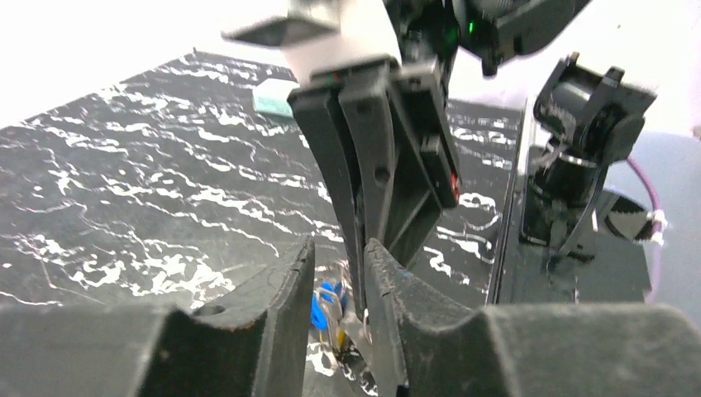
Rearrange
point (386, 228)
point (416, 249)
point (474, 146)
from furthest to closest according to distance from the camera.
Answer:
1. point (474, 146)
2. point (416, 249)
3. point (386, 228)

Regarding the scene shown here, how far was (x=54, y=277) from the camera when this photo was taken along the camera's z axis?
0.319 metres

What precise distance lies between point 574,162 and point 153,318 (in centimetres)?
42.1

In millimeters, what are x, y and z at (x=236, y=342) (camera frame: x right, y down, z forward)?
(-14, 18, 45)

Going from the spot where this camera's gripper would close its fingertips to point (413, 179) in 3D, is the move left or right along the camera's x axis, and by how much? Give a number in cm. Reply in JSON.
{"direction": "right", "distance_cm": 4.0}

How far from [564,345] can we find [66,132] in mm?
660

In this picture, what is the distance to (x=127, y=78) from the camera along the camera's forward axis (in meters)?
0.686

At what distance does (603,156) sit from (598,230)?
0.293 ft

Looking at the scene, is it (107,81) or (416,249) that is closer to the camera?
(416,249)

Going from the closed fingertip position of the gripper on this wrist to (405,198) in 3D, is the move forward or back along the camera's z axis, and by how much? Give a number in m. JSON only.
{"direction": "forward", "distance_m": 0.047}

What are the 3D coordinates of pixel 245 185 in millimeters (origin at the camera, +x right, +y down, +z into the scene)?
(-117, -20, 428)

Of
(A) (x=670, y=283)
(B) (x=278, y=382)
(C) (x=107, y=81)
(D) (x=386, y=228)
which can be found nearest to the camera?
(B) (x=278, y=382)

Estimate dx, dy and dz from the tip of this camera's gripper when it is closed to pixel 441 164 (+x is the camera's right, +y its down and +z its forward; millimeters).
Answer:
(55, -38, 43)

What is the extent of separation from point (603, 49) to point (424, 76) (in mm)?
265

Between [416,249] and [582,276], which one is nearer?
[416,249]

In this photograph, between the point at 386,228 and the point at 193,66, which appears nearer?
the point at 386,228

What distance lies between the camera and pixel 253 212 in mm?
393

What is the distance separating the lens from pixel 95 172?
44.5 cm

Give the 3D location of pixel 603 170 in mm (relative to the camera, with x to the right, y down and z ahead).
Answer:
(253, -31, 345)

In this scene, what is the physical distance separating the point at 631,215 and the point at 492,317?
0.481 m

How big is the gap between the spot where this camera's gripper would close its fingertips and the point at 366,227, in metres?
0.036

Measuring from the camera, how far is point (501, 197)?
419mm

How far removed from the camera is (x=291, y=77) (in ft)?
2.272

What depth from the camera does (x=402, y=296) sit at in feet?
0.273

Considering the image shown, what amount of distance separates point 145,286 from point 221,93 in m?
0.419

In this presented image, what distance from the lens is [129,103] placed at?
59.6cm

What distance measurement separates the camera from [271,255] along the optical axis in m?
0.344
